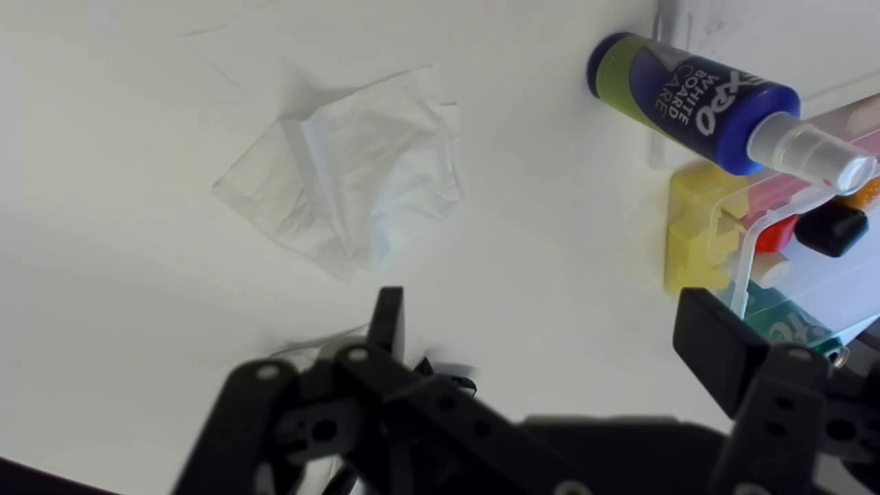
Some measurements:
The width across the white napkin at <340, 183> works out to 16 centimeters.
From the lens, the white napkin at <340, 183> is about 36 centimeters away.
